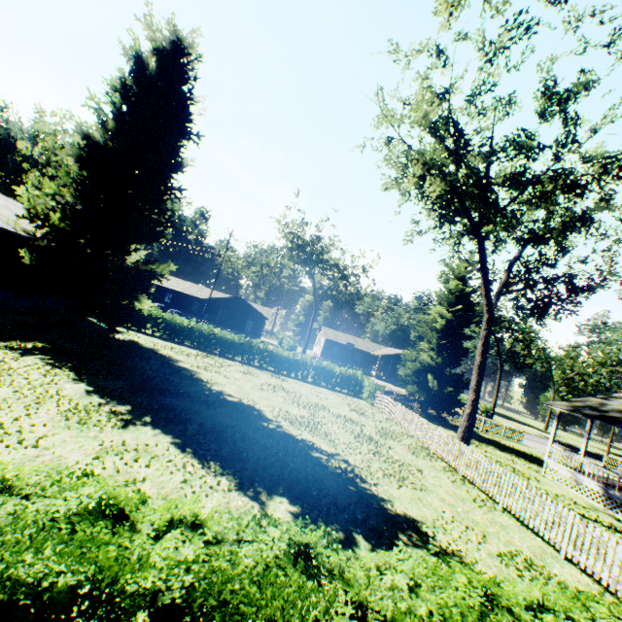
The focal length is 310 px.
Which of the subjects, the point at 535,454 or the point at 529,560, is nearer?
the point at 529,560

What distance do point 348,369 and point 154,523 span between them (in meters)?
26.2

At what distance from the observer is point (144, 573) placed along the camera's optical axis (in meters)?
2.66

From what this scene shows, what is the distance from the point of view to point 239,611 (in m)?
2.74

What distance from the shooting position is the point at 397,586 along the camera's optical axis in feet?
11.3

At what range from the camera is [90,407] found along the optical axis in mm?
9203

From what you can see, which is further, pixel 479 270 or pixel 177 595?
pixel 479 270

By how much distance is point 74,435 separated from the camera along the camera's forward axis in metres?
7.54

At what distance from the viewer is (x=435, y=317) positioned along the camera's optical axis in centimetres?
3047

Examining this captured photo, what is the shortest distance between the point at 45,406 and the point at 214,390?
7548 mm

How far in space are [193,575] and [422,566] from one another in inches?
111

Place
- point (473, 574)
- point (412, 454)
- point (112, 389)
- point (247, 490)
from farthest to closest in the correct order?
point (412, 454) → point (112, 389) → point (247, 490) → point (473, 574)

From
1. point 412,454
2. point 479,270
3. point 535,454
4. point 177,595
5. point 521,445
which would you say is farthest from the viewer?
point 521,445

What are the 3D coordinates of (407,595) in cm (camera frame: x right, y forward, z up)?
(105, 336, -307)

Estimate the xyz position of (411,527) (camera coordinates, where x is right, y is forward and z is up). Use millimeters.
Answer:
(2691, 8320, -5785)

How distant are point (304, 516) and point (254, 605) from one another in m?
4.89

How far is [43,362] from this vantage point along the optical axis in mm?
11859

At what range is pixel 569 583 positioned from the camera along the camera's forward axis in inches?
316

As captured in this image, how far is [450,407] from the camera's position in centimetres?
2805

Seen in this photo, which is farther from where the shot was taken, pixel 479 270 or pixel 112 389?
pixel 479 270

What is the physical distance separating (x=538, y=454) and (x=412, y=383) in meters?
13.0

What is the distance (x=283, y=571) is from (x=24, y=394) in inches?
380

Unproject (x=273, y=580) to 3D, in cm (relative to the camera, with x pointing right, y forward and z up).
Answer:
(-36, 297, -258)
